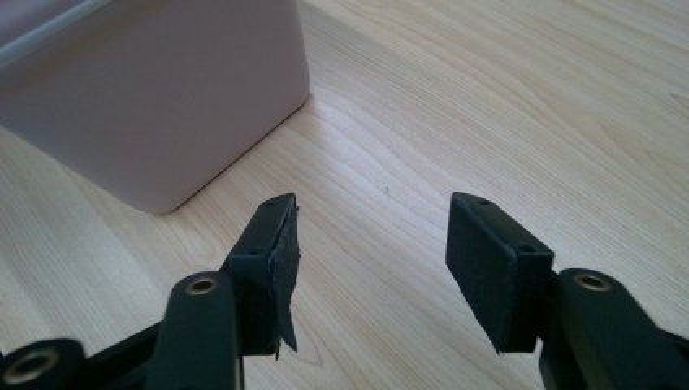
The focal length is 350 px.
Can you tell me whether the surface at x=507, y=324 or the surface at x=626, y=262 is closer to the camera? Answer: The surface at x=507, y=324
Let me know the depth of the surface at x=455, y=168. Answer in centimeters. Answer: 23.1 centimeters
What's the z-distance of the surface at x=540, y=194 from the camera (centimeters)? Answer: 22.0 centimeters
